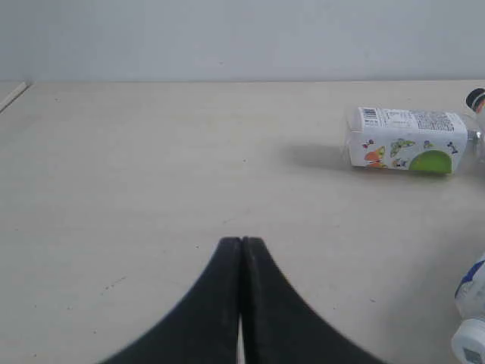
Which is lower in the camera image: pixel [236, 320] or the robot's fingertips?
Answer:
pixel [236, 320]
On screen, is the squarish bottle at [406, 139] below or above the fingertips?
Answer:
above
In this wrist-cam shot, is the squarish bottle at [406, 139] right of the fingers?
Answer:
yes
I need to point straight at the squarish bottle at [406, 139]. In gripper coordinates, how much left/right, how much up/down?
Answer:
right: 7 in, down: 2 in
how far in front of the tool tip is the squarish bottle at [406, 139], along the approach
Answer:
11 in
